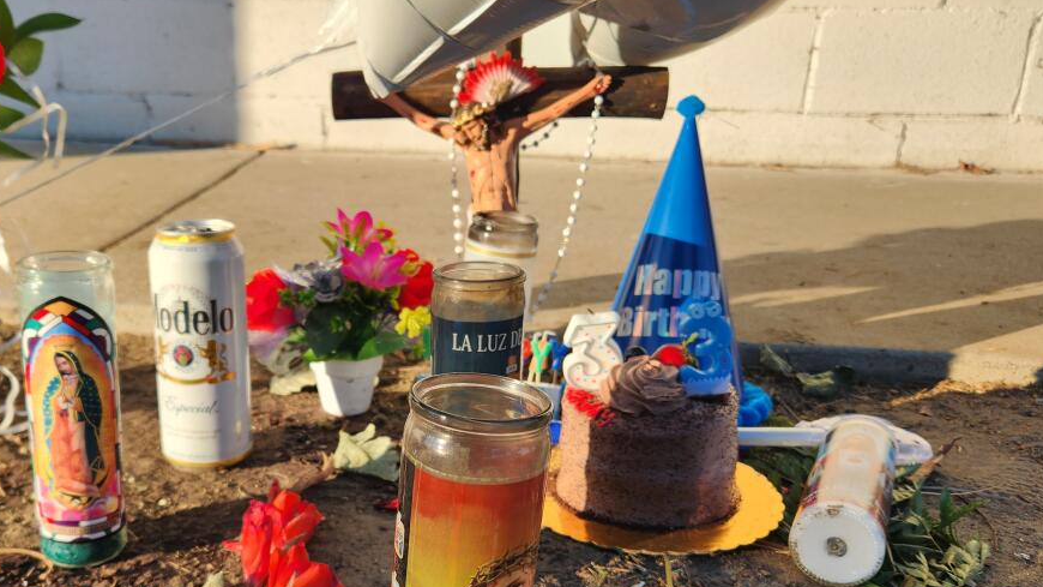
By my estimate, the chocolate cake is one hundred centimetres from the camera.
The chocolate cake at (647, 450) and the artificial flower bouquet at (343, 310) are thirty-one centimetres apart.
The span of the chocolate cake from edge to edge is thirteen centimetres.
The distance between the lens and the crucifix figure of jesus is one hundred twenty-one centimetres.
